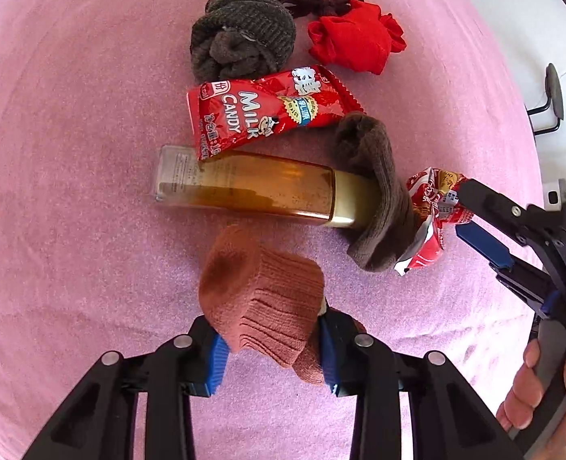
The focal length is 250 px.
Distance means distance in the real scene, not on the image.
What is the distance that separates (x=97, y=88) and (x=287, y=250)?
149 millimetres

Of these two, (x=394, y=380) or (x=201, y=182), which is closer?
(x=394, y=380)

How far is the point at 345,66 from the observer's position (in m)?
0.139

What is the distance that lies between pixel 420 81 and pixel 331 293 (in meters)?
0.205

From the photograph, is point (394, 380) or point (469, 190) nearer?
point (394, 380)

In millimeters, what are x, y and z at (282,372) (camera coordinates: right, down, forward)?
(1, 83, 128)

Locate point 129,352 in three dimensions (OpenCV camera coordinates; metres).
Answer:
(-0.081, 0.065, 0.102)

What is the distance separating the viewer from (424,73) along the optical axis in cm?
17.8

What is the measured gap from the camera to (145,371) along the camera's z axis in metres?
0.062

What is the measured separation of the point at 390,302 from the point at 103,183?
187 mm

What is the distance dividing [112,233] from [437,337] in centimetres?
24.8

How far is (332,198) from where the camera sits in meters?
0.113

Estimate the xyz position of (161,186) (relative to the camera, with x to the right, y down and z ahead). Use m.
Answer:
(-0.050, -0.018, 0.094)

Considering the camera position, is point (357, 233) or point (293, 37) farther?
point (357, 233)

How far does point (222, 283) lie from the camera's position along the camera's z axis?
79 mm

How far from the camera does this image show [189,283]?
0.114 metres

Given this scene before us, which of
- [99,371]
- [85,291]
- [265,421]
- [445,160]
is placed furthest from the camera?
[445,160]

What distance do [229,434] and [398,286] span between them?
150 millimetres

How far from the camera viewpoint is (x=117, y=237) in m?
0.103

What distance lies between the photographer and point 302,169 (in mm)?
110

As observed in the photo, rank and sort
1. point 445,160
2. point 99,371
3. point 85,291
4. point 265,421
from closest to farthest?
point 99,371, point 85,291, point 265,421, point 445,160

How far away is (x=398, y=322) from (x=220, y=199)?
0.145 m

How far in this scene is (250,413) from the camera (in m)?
0.121
